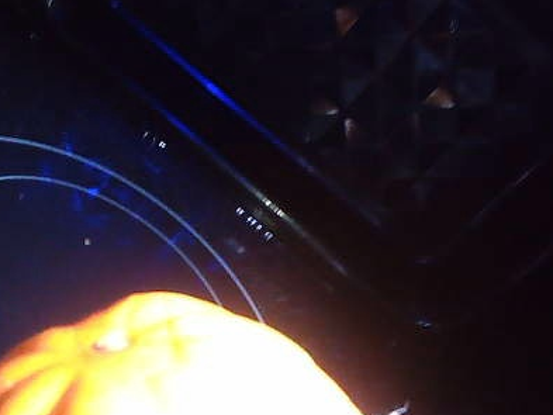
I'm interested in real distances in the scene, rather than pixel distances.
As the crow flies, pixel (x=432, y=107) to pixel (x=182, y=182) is 5 inches.
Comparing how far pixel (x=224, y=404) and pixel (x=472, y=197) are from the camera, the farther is pixel (x=472, y=197).
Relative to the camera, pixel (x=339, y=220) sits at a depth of 14 inches.
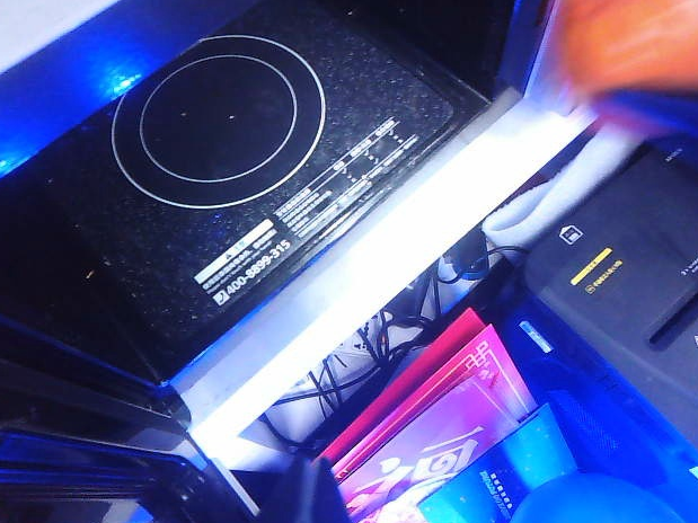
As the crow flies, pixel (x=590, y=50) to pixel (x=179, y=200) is 11 inches.
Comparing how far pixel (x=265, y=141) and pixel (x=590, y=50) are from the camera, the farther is pixel (x=265, y=141).
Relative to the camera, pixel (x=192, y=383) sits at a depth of 13 inches.
